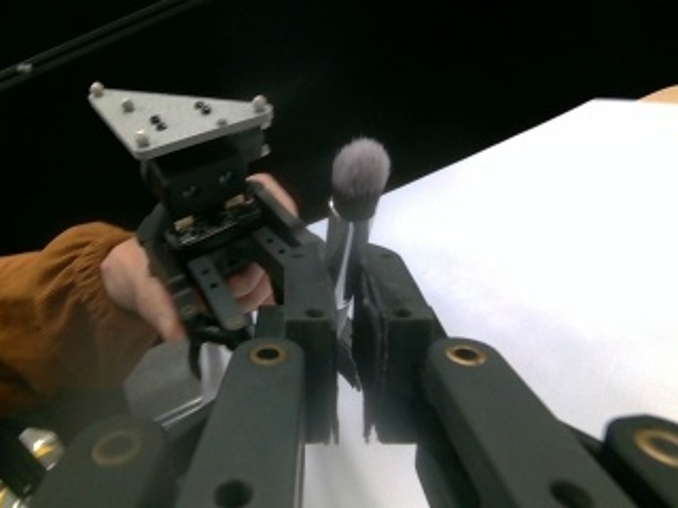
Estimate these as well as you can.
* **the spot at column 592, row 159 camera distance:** 44.1 cm
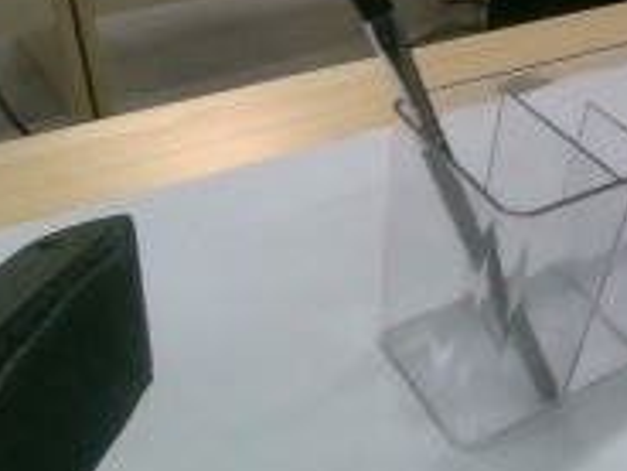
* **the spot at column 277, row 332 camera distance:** 27.8 cm
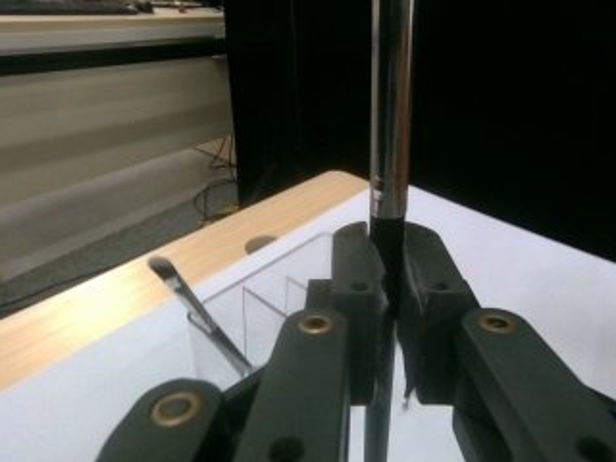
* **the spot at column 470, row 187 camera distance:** 106.2 cm
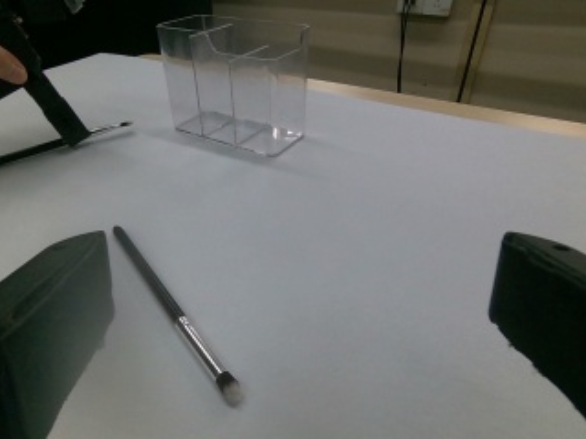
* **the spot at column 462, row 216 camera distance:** 28.5 cm
